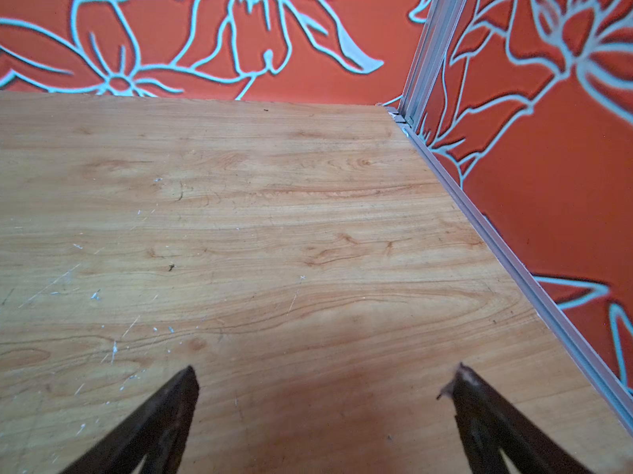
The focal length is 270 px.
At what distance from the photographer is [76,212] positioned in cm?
22.7

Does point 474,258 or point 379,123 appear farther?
point 379,123

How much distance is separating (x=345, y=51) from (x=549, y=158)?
1.008 ft

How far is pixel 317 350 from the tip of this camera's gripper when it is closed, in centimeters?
8.5

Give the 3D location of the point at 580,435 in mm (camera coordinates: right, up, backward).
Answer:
(163, -115, -163)

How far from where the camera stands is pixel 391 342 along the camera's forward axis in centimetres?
18.7

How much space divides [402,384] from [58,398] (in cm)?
19.3

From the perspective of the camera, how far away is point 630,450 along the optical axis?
0.525 feet

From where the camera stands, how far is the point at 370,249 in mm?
238

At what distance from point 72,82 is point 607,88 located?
2.010ft

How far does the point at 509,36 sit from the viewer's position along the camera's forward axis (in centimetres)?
30.2

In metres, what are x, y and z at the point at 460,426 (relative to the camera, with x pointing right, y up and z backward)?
(0.049, -0.060, -0.090)

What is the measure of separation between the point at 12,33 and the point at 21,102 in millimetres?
82

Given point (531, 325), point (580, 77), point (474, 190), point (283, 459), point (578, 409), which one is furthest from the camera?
point (474, 190)

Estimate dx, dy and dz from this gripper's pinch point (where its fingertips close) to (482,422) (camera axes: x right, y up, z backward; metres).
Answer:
(0.047, -0.003, 0.018)

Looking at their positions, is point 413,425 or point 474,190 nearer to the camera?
point 413,425

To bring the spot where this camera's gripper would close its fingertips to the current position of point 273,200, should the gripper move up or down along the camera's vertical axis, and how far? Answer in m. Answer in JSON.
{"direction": "up", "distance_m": 0.082}

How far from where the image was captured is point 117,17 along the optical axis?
33.1 centimetres

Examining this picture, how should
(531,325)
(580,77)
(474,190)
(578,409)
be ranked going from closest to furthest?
1. (578,409)
2. (531,325)
3. (580,77)
4. (474,190)

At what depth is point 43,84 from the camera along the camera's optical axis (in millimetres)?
363

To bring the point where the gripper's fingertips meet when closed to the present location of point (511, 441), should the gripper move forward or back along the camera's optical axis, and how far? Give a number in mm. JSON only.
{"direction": "back", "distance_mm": 30}

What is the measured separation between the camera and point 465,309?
210 millimetres

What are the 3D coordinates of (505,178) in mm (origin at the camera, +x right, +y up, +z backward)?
(237, 69, -323)

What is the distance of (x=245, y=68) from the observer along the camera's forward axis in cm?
39.5

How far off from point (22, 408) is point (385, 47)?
52.1 centimetres

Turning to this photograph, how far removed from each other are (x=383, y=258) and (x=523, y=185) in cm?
20.9

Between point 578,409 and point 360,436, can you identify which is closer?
point 360,436
